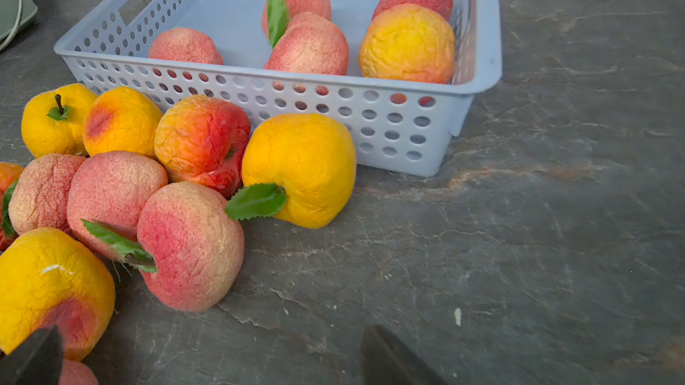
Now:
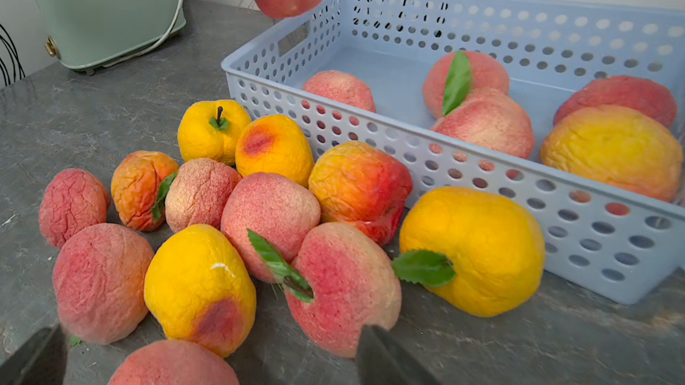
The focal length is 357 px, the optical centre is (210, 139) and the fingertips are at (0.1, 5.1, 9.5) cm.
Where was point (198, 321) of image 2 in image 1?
[37, 333]
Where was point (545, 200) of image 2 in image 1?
[350, 106]
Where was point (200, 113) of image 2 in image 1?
[38, 107]
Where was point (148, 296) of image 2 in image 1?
out of view
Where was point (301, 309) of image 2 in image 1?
[152, 280]
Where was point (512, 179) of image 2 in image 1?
[322, 95]
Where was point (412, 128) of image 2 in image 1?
[234, 69]
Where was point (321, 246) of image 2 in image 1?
[152, 213]
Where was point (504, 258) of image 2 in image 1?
[315, 171]
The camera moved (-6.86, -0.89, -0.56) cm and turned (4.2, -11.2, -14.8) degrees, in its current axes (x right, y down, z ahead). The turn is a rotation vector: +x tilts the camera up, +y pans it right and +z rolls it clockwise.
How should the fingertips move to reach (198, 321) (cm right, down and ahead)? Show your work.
Same point in image 1: (37, 333)
Lens distortion: small
Corrected for the turn = (37, 333) rotated by (-4.2, 11.2, 14.8) degrees = (68, 309)
Disparity in x = 68 - 198 = -130 px
Pixels from centre = 68 - 210 = -142 px
Depth = (focal length * move right - pixels from centre * move ahead) / disparity = (357 * (-6.86) - (-142) * (-0.56)) / (-130) = (-2449.02 - 79.52) / (-130) = -2528.54 / (-130) = 19.5 cm
Right of the camera ≈ -0.7 cm
Down from the camera ≈ 9.3 cm
Offset = (right, down, depth) - fingertips = (-0.7, 9.3, 19.5) - (0.1, 5.1, 9.5) = (-0.8, 4.2, 10.0) cm
Between the fingers? no
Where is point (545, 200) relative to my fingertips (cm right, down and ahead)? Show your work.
Same point in image 1: (350, 106)
Lens distortion: small
Corrected for the turn = (350, 106) rotated by (-4.2, 11.2, 14.8) degrees = (438, 180)
Disparity in x = 438 - 545 = -107 px
Pixels from centre = 438 - 210 = 228 px
Depth = (focal length * move right - pixels from centre * move ahead) / disparity = (357 * (-6.86) - 228 * (-0.56)) / (-107) = (-2449.02 - (-127.68)) / (-107) = -2321.34 / (-107) = 21.7 cm
Right of the camera ≈ 20.5 cm
Down from the camera ≈ 3.5 cm
Offset = (right, down, depth) - fingertips = (20.5, 3.5, 21.7) - (0.1, 5.1, 9.5) = (20.4, -1.6, 12.2) cm
Between the fingers? no
